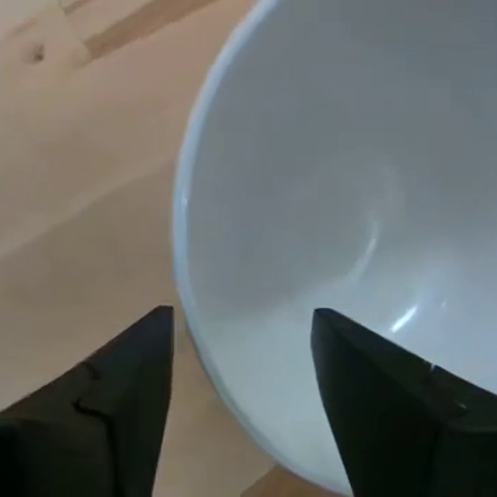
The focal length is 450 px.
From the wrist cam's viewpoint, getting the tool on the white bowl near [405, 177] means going up.
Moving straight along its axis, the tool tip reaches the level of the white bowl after 7.0 centimeters.
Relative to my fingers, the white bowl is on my right.
